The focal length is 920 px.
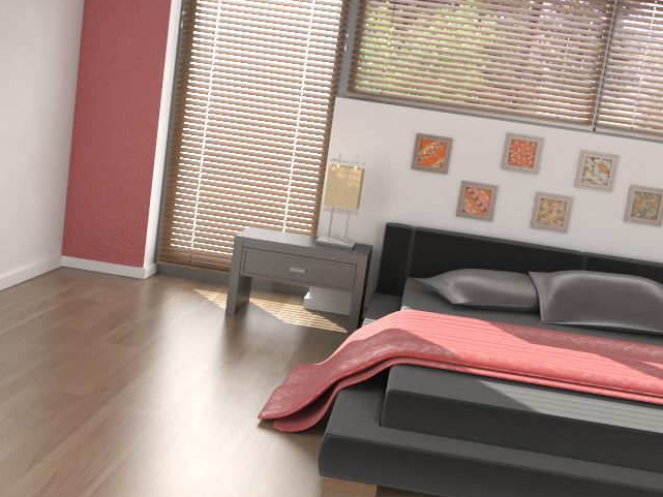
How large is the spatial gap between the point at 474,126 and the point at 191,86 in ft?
5.48

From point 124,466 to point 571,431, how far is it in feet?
4.51

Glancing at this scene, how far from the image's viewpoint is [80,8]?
17.0 ft

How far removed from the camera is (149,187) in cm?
534

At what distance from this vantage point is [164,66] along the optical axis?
523cm

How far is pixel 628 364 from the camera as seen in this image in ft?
11.2

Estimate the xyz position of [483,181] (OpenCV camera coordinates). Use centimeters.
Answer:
(83, -37, 502)

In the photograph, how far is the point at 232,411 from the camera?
3.38 metres

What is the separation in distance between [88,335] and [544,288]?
214 cm

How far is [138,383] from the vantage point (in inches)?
140

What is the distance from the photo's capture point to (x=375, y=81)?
5274 mm

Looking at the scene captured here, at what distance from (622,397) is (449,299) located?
1.27 m

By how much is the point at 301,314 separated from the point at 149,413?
1890mm

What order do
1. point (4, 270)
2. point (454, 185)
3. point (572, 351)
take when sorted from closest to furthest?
1. point (572, 351)
2. point (4, 270)
3. point (454, 185)

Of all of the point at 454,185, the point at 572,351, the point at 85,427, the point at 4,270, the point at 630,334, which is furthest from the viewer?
the point at 454,185

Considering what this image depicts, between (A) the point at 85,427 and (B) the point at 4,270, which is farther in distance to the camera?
(B) the point at 4,270

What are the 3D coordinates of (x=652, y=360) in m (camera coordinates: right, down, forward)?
(1.29, 0.45, 3.65)

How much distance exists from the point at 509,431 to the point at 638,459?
41 centimetres

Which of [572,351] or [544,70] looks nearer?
[572,351]

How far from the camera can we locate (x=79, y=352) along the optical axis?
12.6ft

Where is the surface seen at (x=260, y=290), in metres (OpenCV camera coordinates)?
(-0.43, 0.26, 5.52)

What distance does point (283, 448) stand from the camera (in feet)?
10.1

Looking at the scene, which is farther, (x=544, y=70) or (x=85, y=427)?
(x=544, y=70)
